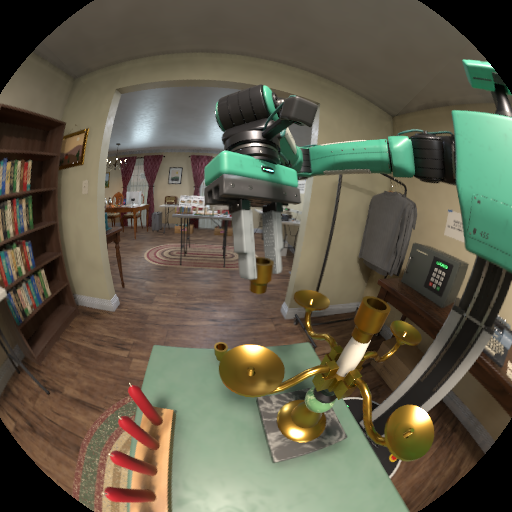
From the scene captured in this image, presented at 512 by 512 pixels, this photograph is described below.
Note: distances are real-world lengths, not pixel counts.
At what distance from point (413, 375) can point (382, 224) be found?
1305 millimetres

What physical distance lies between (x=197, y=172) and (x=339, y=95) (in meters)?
4.48

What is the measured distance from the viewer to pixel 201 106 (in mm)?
1901

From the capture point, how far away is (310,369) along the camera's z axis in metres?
0.15

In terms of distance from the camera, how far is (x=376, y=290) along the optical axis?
5.681 feet

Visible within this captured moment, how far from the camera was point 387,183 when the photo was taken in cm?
150.9

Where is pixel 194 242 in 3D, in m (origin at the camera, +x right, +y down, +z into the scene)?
(-1.394, -0.306, 3.975)

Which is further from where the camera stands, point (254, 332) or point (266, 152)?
point (254, 332)

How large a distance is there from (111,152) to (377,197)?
6663 millimetres

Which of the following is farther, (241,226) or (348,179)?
(348,179)

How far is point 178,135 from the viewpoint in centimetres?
318.5

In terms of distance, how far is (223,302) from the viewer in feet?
6.36

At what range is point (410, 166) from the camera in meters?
0.29

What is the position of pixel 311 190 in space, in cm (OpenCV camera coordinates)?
(45.9, -54.2, 139.9)

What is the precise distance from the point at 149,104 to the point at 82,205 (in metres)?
1.77

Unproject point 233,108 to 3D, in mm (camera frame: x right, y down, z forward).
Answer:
(-27, -178, 169)

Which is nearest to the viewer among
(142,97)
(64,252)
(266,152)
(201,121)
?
(266,152)

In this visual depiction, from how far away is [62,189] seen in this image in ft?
2.98

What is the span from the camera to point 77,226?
106.8cm

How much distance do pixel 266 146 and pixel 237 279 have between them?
2.40 m

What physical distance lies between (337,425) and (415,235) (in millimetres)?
1792

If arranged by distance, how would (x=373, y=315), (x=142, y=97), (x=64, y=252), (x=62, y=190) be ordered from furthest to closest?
(x=142, y=97)
(x=64, y=252)
(x=62, y=190)
(x=373, y=315)

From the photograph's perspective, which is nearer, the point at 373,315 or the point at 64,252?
the point at 373,315
